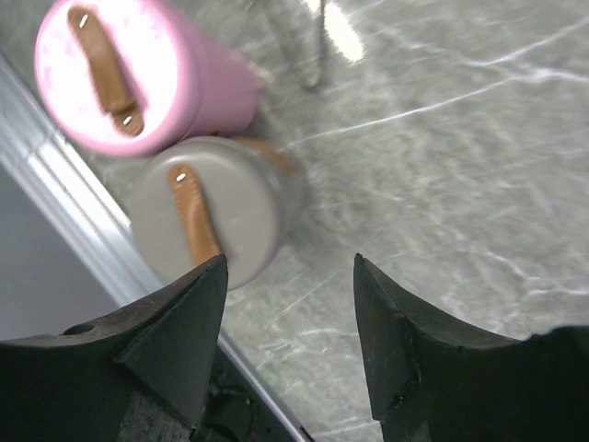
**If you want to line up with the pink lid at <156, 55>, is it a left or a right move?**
left

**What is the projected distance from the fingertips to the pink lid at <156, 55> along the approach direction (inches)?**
5 inches

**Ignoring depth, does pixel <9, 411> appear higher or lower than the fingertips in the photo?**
lower

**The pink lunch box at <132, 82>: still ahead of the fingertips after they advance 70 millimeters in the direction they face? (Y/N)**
Y

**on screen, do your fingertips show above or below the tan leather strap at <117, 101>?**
below

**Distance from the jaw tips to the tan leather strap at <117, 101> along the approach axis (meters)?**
0.11 meters

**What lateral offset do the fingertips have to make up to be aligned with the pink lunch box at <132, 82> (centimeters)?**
left by 10 centimeters

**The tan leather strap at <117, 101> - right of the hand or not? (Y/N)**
N

